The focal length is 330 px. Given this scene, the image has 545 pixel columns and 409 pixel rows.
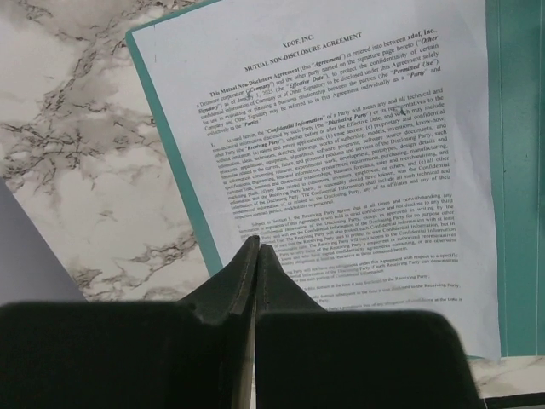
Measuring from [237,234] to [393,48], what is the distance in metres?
0.17

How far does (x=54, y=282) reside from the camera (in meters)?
0.35

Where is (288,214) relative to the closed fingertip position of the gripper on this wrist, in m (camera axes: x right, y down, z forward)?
(0.017, -0.014, 0.109)

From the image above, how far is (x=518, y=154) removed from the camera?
0.21 metres

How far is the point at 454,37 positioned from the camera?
192mm

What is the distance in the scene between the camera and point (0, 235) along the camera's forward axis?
321 millimetres

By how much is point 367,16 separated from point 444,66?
0.06m

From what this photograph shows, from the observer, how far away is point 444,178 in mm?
222

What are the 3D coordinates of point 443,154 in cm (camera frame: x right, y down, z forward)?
(11.0, -3.5, 21.6)

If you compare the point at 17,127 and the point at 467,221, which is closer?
the point at 467,221

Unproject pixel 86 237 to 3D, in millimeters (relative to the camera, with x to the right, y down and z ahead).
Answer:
(-178, 27, 312)

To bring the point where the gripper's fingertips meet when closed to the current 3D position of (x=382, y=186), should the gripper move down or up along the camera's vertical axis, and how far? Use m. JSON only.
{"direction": "up", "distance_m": 0.035}

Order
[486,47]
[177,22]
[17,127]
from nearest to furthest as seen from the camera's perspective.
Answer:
1. [486,47]
2. [177,22]
3. [17,127]

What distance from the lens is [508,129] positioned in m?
0.20

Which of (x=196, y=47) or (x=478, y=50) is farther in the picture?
(x=196, y=47)

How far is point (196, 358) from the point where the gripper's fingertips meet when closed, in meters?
0.11

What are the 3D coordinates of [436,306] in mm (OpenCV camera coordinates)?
(128, 77, 261)

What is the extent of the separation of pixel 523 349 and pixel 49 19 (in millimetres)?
438

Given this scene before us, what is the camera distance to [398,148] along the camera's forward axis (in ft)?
0.73

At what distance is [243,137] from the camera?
9.58 inches

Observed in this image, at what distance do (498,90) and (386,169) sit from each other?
79mm

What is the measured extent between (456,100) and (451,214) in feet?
0.25

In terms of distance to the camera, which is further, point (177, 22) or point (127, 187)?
point (127, 187)

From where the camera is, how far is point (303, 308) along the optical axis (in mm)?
78

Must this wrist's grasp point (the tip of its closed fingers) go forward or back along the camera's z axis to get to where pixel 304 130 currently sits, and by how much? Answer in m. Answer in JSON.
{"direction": "forward", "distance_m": 0.082}

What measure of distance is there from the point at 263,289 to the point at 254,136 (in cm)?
16.7

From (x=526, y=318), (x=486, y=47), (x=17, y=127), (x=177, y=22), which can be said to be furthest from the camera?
(x=17, y=127)
